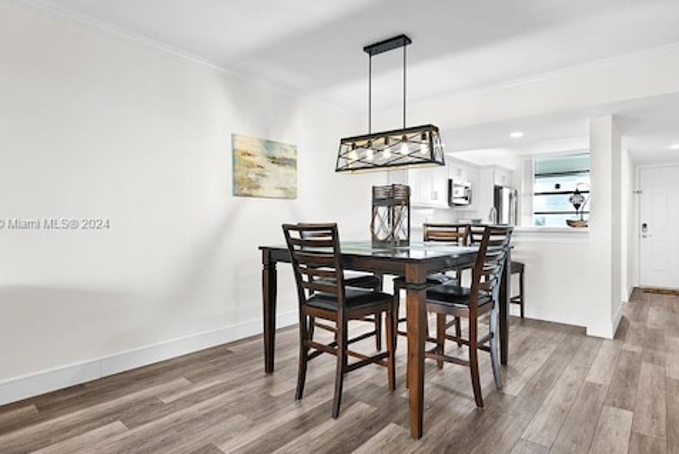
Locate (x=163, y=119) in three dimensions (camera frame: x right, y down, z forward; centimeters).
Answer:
(-132, -83, 320)

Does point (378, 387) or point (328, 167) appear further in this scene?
point (328, 167)

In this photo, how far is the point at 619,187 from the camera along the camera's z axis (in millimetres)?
3898

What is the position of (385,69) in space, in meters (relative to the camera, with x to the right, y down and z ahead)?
(0.42, -1.39, 3.47)

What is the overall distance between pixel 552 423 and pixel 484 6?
2.44 meters

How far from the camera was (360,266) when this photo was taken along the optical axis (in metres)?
2.32

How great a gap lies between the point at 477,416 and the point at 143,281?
2470 millimetres

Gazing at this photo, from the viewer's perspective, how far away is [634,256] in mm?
6050

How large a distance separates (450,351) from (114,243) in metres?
2.61

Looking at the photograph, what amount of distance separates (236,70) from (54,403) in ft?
8.95

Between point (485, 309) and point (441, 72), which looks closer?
point (485, 309)

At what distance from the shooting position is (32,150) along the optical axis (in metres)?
2.63

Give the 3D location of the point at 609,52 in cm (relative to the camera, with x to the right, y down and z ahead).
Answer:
(209, -135, 287)

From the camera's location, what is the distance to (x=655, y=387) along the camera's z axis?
238 centimetres

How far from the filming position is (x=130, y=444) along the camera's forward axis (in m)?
2.04

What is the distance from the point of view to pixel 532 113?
11.4ft

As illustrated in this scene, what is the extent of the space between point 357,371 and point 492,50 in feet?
8.57

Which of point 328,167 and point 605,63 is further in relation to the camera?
point 328,167

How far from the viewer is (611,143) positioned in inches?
134

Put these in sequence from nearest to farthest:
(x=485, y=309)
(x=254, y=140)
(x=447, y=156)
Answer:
(x=485, y=309), (x=254, y=140), (x=447, y=156)

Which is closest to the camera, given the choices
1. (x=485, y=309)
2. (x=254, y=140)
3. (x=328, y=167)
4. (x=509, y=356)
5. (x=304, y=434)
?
(x=304, y=434)

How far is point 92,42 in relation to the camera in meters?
2.84

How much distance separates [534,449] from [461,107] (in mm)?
3200
